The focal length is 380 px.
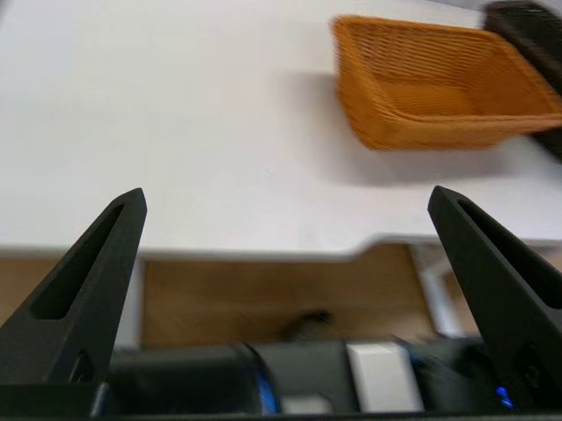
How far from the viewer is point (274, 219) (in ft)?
1.290

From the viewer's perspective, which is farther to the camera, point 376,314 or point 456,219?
point 376,314

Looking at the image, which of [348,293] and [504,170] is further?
[348,293]

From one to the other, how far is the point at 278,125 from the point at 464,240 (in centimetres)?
39.2

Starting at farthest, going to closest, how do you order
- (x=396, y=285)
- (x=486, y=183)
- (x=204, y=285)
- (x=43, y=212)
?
(x=396, y=285) → (x=204, y=285) → (x=486, y=183) → (x=43, y=212)

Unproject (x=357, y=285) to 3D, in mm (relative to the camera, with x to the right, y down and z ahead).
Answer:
(248, 245, 1234)

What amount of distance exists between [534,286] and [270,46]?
1.814 ft

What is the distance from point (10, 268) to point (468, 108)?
1140 millimetres

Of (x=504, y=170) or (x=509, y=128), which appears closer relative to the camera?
(x=509, y=128)

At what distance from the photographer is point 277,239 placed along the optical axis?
0.380 meters

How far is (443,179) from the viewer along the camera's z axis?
503 millimetres

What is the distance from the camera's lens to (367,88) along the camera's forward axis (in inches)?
17.27

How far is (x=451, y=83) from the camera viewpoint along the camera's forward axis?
0.625 meters

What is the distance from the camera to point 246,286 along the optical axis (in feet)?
3.689

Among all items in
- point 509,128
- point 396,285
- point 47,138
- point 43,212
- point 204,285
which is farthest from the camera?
point 396,285

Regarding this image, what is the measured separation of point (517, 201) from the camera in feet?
1.705

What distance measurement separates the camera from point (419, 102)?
0.579 meters

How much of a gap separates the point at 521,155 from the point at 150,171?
54.0 centimetres

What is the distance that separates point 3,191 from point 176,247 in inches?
6.40

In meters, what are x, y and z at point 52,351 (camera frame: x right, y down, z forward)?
(-0.040, 0.024, 0.063)

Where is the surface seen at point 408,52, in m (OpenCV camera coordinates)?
(0.186, -0.230, 0.559)

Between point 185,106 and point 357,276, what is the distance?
947 millimetres

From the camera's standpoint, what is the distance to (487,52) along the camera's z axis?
0.590m
